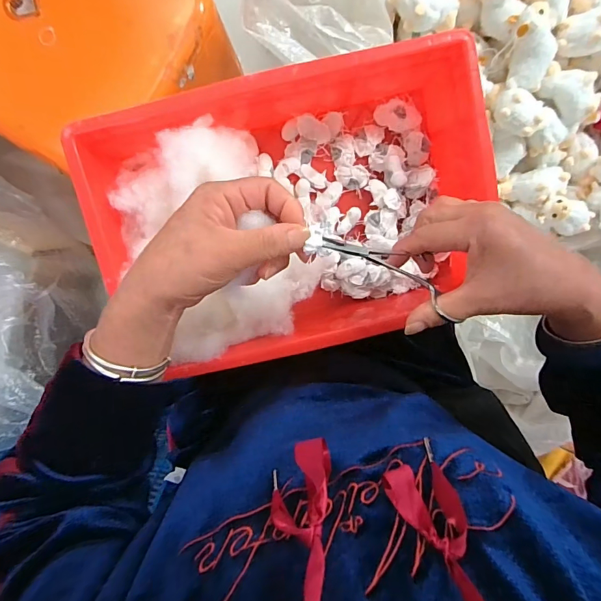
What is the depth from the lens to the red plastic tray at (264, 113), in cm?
39.3
